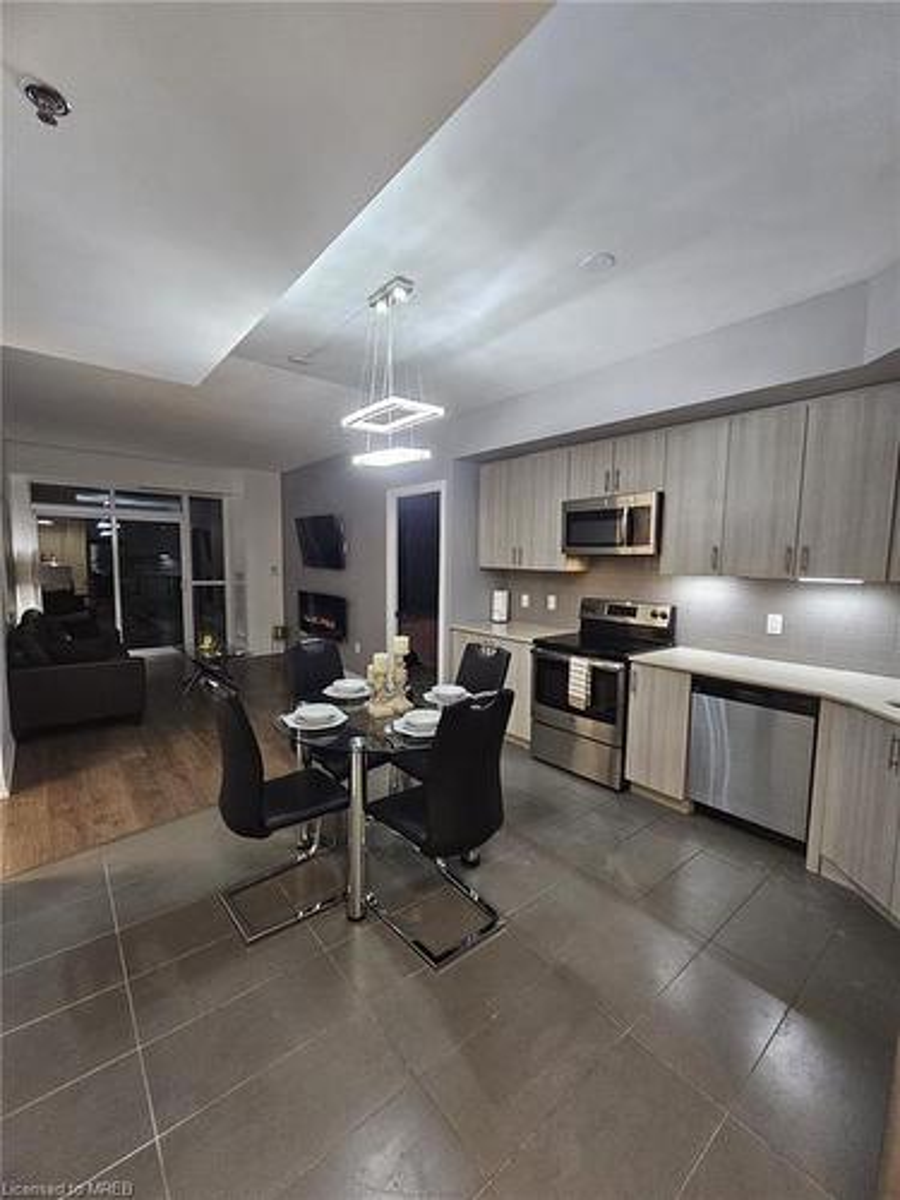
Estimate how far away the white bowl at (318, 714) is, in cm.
226.9
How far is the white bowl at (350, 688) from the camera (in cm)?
271.5
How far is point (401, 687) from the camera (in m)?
2.543
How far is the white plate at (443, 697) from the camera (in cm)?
266.2
